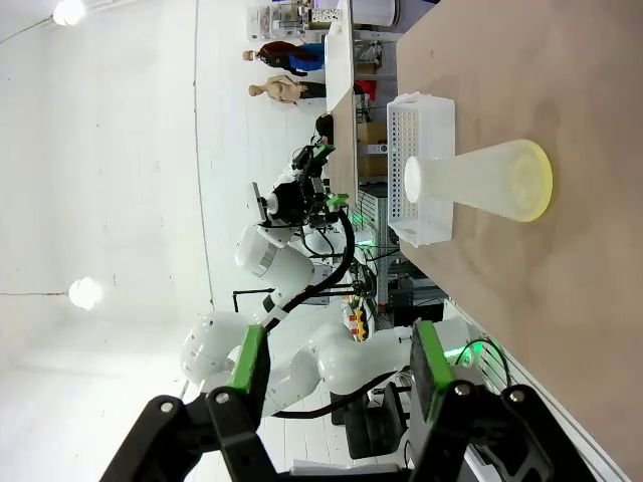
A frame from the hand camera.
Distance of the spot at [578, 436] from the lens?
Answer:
0.44 meters
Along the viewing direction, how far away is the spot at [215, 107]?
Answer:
3.42 meters
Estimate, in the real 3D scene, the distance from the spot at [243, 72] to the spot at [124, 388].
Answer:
3.41 meters
